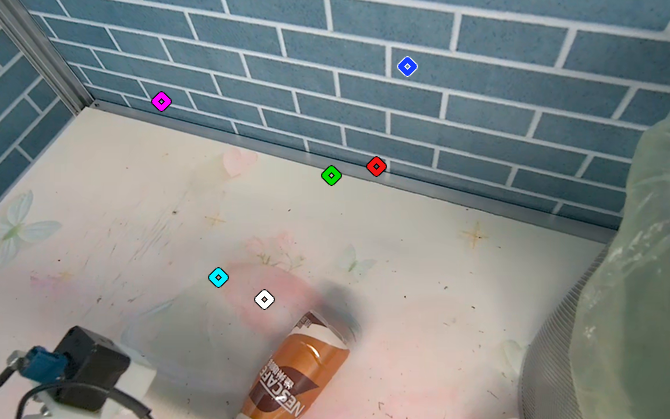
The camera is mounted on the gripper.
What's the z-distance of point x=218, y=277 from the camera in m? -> 0.475 m from the camera.
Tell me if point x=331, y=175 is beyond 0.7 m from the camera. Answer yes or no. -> no
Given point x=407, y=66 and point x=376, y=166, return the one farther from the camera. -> Point x=376, y=166, it's more distant.
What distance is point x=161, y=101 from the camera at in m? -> Point x=161, y=101 sits about 0.641 m away.
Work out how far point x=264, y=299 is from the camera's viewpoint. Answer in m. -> I'd estimate 0.454 m.
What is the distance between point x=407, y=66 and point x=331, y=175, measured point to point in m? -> roughly 0.178 m
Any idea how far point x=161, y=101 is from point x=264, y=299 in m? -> 0.376 m
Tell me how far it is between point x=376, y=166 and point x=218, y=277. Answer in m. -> The distance is about 0.257 m.
